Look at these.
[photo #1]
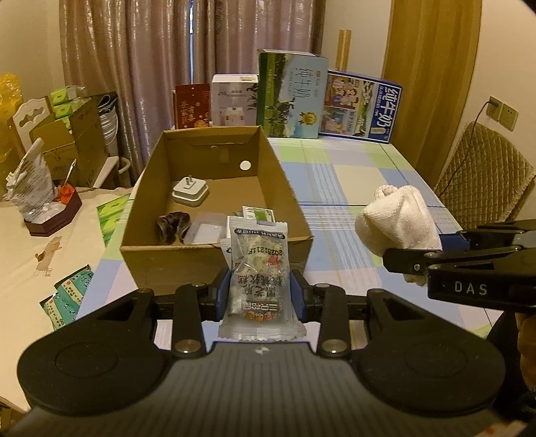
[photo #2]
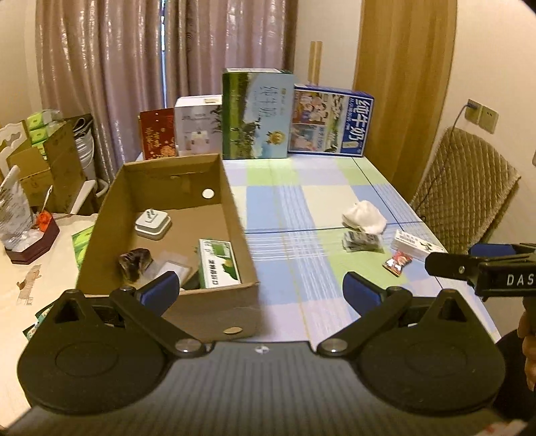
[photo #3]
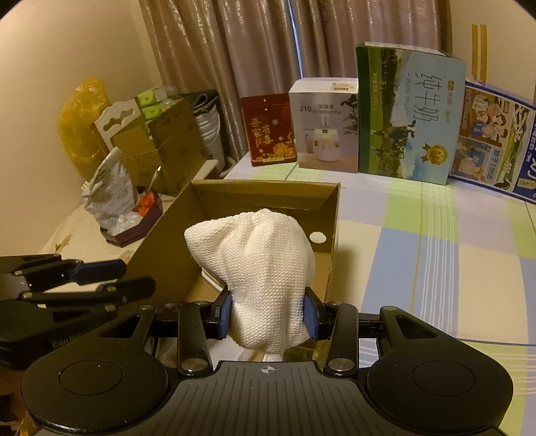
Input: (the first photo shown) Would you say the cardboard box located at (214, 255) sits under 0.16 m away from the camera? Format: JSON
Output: {"result": false}
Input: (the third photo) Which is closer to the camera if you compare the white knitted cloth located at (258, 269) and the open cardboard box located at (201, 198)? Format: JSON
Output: {"result": "white knitted cloth"}
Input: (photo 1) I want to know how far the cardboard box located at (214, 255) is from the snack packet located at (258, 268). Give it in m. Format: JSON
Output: {"result_m": 0.121}
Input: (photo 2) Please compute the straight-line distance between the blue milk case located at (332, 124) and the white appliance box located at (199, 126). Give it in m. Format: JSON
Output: {"result_m": 0.427}
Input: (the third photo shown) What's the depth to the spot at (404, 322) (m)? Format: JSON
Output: {"result_m": 0.076}
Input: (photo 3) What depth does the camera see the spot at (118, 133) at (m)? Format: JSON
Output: {"result_m": 0.989}
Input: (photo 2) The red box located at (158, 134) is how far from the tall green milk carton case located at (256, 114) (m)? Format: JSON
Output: {"result_m": 0.301}
